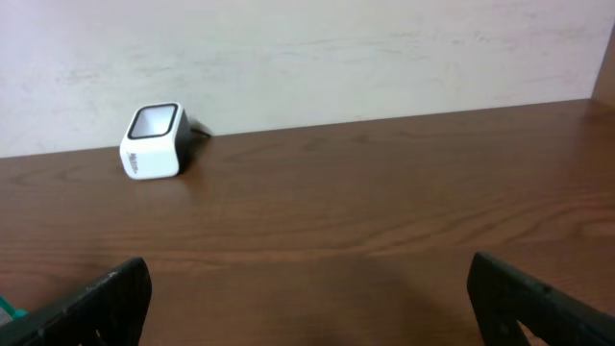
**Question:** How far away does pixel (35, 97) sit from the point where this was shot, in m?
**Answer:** 0.557 meters

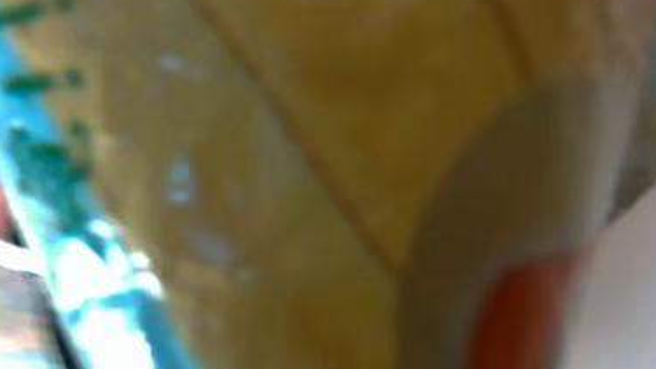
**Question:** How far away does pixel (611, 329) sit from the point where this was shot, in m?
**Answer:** 0.300 meters

